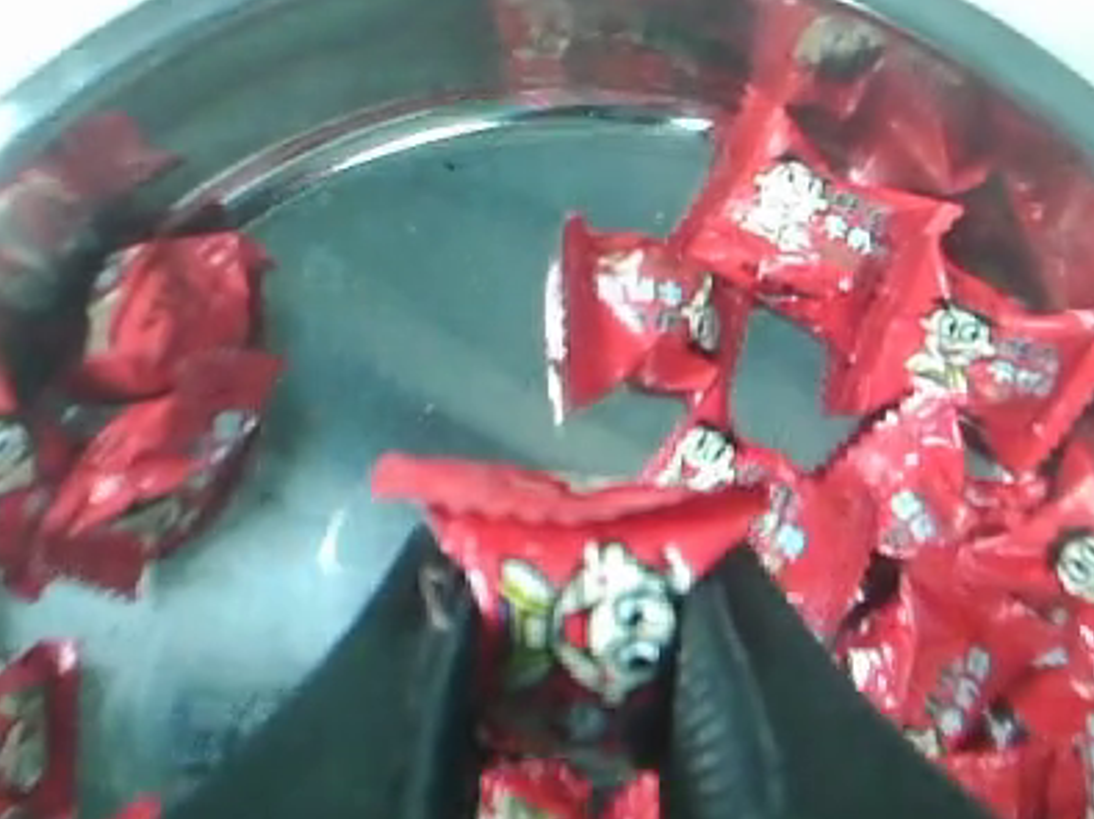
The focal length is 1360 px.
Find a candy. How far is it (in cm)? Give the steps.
Pixel: (170, 300)
Opposite edges: (89, 297), (251, 331)
Apparent size = sqrt((251 - 89)**2 + (331 - 297)**2) = 166 px
True size ~ 2.4 cm
Distance = focal length * true size / apparent size = 1360 * 2.4 / 166 = 19.7 cm
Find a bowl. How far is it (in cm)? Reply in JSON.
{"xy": [400, 92], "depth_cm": 22.1}
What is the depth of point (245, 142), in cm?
21.6
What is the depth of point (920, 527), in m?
0.21
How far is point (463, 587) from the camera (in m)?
0.10
